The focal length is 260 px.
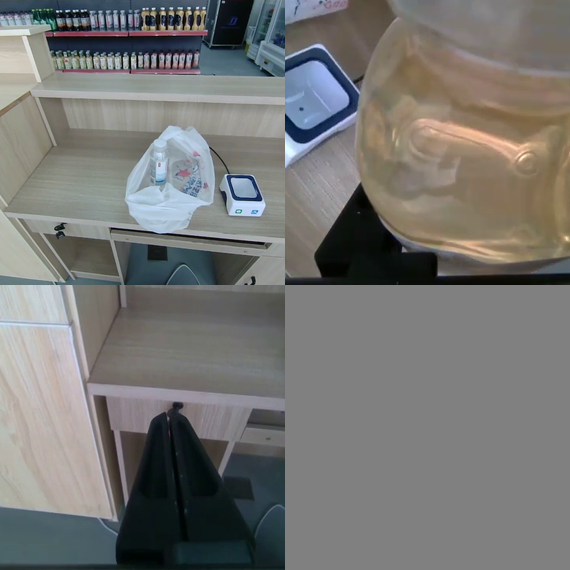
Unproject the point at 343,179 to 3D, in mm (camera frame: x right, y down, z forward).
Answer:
(-108, 48, 349)

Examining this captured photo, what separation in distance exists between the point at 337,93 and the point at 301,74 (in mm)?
38

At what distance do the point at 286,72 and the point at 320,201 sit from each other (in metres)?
0.15

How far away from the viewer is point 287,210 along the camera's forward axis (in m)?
0.31

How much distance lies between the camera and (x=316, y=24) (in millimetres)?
382

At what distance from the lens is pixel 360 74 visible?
1.286ft

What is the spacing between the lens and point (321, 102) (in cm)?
28.1

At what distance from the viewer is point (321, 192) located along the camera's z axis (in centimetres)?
33.0

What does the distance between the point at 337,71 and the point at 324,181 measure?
0.446 feet

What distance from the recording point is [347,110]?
29.2cm

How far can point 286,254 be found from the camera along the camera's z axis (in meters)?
0.30

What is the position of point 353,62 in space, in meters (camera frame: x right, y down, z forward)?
(-0.108, -0.119, 0.393)

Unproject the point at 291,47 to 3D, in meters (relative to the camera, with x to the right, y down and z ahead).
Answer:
(-0.176, -0.124, 0.355)

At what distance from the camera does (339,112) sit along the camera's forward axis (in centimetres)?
29.0

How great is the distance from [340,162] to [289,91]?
11.4cm

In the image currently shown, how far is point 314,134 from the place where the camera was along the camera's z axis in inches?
10.75
